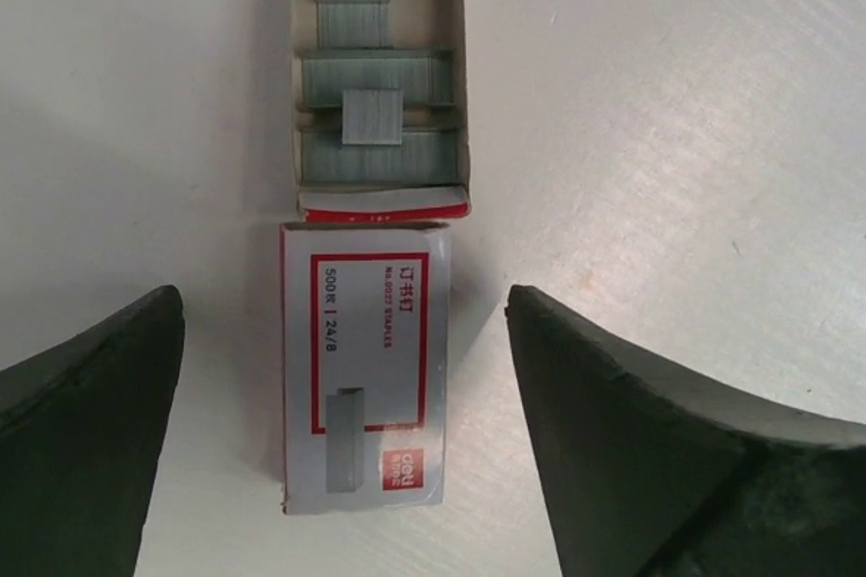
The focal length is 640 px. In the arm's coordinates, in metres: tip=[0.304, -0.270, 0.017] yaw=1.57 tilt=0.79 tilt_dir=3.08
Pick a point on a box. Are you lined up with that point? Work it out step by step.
Box: pixel (368, 275)
Going straight down, the gripper lands at: (344, 303)
Error right in the picture: about 0.005 m
Error up in the picture: about 0.007 m
Picture right, in the arm's axes = (cos(yaw), sin(yaw)) = (cos(1.57), sin(1.57)) = (0.001, 1.000)
Picture up, in the arm's axes = (-sin(yaw), cos(yaw)) = (-1.000, 0.001)
Move = error right * picture right + error up * picture up = 0.005 * (0.001, 1.000) + 0.007 * (-1.000, 0.001) = (-0.007, 0.005) m
Goal = tip + move = (0.304, -0.270) + (-0.007, 0.005) = (0.297, -0.265) m
Distance to move = sqrt((-0.007)^2 + 0.005^2) = 0.009 m
Lined up (within 0.02 m)? 0.009 < 0.02, so yes
